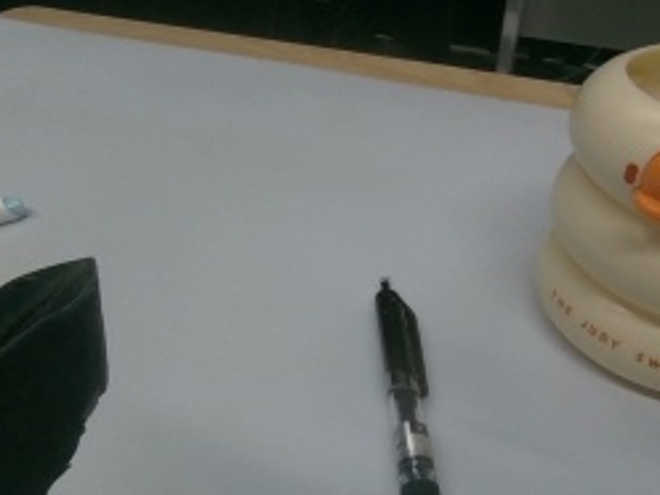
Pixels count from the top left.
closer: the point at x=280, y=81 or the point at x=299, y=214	the point at x=299, y=214
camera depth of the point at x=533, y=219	12 inches
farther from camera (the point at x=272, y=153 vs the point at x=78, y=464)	the point at x=272, y=153
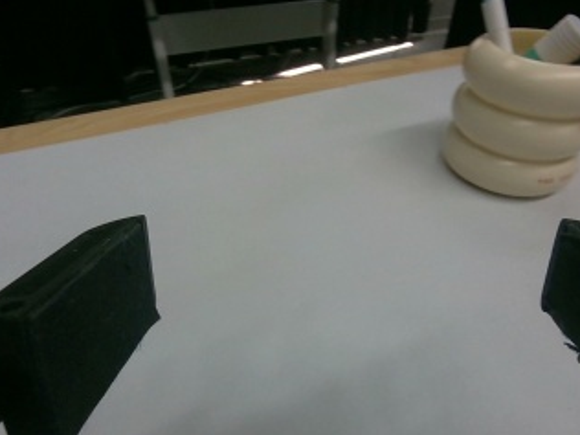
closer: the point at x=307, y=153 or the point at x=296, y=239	the point at x=296, y=239
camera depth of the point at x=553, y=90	9 inches
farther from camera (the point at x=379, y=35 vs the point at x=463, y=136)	the point at x=379, y=35
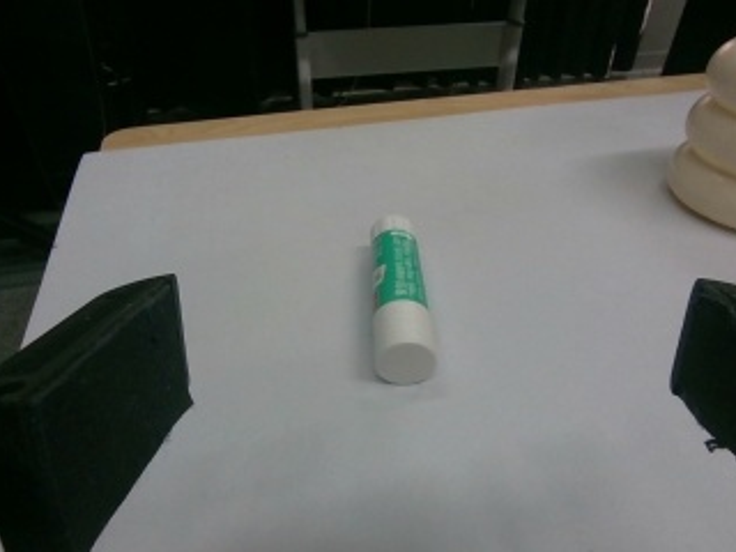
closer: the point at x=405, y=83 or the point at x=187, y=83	the point at x=187, y=83
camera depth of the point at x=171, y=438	8 inches
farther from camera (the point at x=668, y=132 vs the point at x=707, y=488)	the point at x=668, y=132
